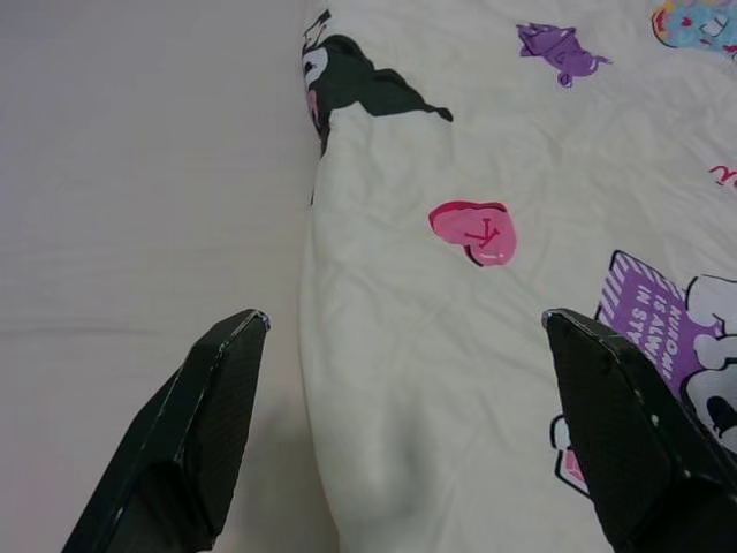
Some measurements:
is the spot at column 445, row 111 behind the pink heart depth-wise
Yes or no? Yes
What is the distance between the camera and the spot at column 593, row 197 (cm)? 39.9 centimetres
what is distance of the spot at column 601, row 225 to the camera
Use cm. 38.0 centimetres
